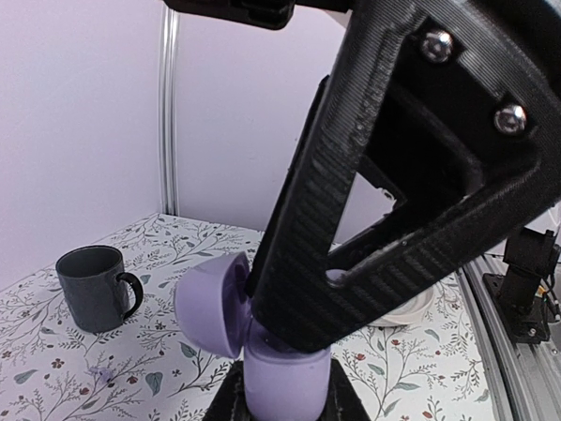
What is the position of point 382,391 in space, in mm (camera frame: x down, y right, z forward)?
(189, 106, 286)

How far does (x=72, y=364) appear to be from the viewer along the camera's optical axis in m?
0.284

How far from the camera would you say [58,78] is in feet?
1.447

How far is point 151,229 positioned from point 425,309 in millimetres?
578

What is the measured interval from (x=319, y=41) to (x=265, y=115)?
198mm

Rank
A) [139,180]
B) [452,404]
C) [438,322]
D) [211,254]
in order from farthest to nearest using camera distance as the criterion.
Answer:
[139,180]
[211,254]
[438,322]
[452,404]

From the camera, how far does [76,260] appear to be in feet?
1.198

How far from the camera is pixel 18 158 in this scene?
39.8cm

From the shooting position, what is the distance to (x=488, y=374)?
29.0 centimetres

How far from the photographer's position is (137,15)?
0.577m

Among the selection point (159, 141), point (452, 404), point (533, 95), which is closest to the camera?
point (533, 95)

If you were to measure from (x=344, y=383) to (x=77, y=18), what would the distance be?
67.0 cm

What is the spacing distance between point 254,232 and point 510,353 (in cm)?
54.0

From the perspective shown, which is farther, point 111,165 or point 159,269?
point 111,165

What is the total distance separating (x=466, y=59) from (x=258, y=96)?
665 millimetres

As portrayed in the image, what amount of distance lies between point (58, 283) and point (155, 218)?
343mm

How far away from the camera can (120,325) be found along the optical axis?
36.4cm

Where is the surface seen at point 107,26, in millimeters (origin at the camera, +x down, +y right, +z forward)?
(-373, -352, 511)

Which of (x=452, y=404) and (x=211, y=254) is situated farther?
(x=211, y=254)

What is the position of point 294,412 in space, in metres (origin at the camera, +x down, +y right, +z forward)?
(0.044, 0.003, 0.060)

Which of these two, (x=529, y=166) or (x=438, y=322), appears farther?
(x=438, y=322)

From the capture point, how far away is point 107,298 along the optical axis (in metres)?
0.335

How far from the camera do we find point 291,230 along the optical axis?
2.15 inches
